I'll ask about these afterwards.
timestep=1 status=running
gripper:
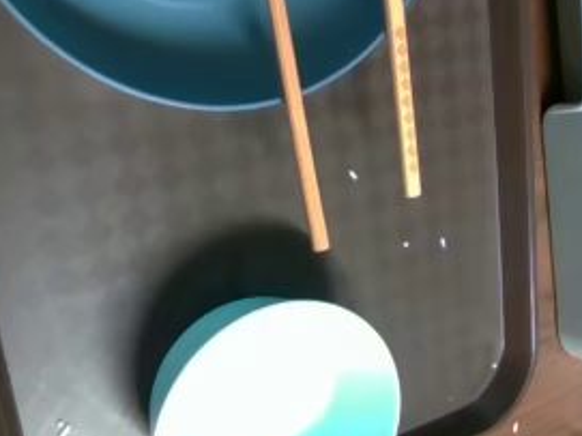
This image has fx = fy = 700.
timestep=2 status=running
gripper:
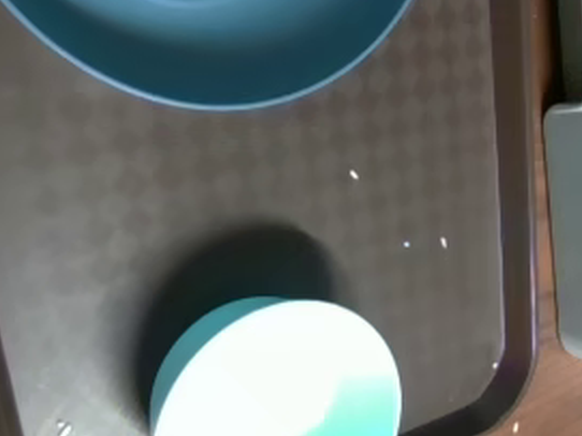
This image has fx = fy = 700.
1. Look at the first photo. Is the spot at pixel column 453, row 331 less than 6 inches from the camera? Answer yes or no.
no
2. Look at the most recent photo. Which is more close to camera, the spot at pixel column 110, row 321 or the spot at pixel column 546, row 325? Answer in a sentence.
The nearer one is the spot at pixel column 110, row 321.
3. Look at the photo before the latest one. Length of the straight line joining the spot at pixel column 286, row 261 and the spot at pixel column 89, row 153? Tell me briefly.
About 4.3 inches.
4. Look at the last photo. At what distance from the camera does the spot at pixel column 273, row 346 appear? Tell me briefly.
13.4 inches or so.
